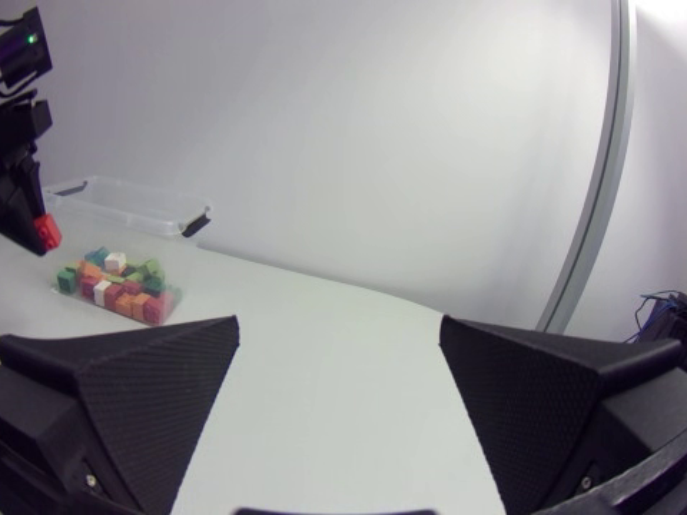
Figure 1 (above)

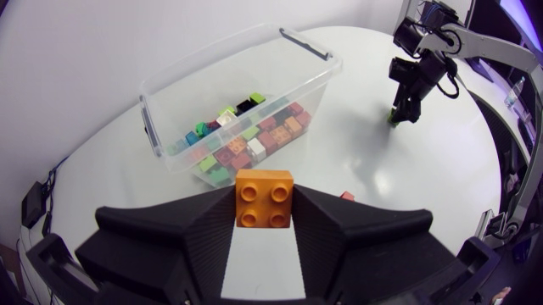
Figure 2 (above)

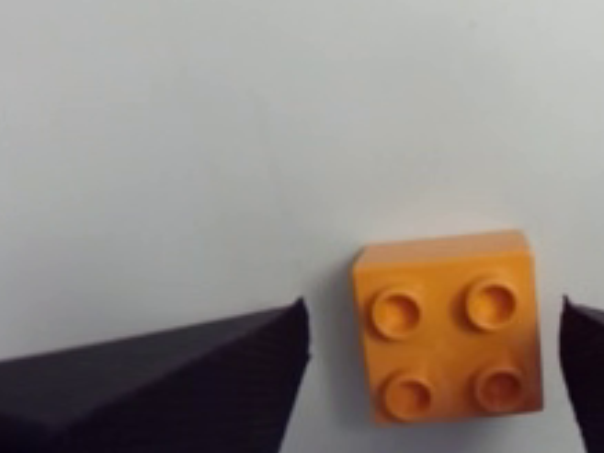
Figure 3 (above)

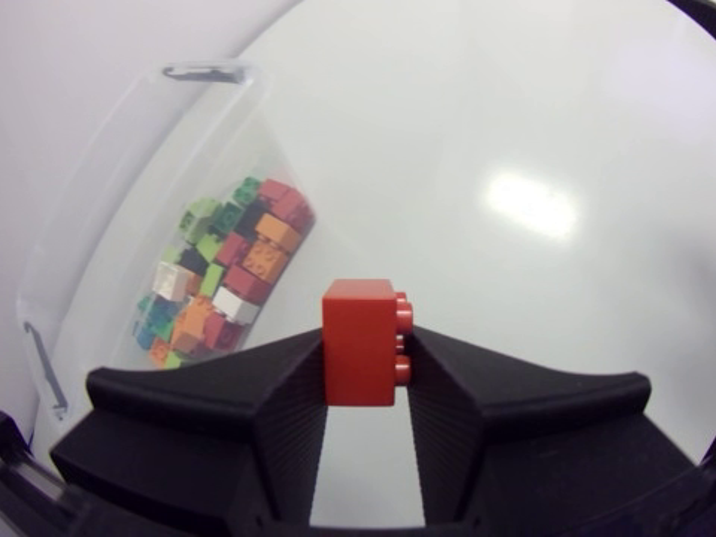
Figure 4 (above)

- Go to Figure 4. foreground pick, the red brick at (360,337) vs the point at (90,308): the red brick at (360,337)
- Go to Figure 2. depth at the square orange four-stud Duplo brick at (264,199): 98 millimetres
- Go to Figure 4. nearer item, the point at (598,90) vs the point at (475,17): the point at (598,90)
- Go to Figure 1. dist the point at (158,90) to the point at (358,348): 771 millimetres
